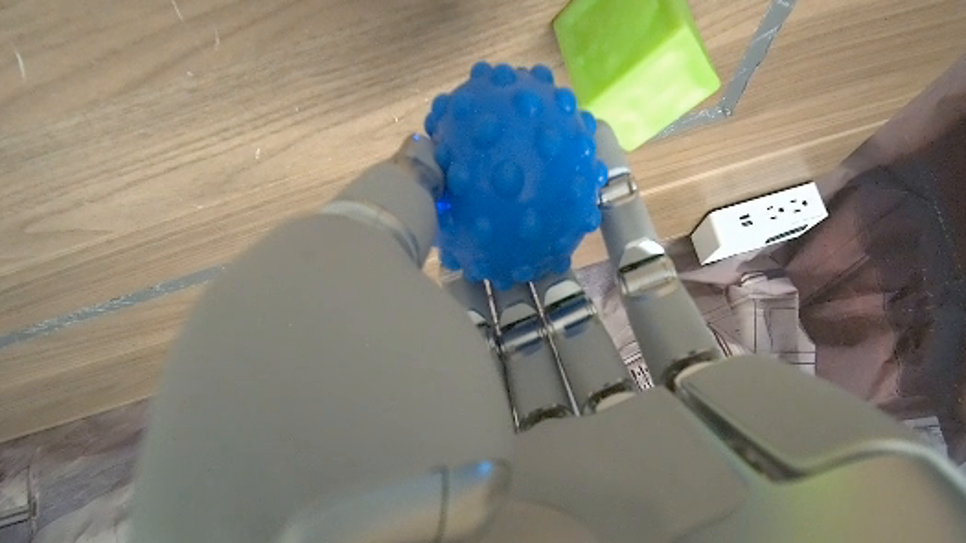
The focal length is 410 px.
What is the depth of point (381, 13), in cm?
18.2
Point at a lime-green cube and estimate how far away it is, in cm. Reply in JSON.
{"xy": [635, 54], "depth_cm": 17.8}
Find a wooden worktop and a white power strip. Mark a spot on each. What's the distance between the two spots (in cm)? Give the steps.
Wooden worktop: at (161, 151), depth ≈ 21.8 cm
White power strip: at (764, 223), depth ≈ 51.1 cm
Difference across the image ≈ 49.4 cm
Depth difference = 51.1 - 21.8 = 29.3 cm
Total distance = √(difference across the image² + depth difference²) = √(49.4² + 29.3²) = 57.4 cm
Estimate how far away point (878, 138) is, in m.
0.546
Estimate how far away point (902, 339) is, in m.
0.536
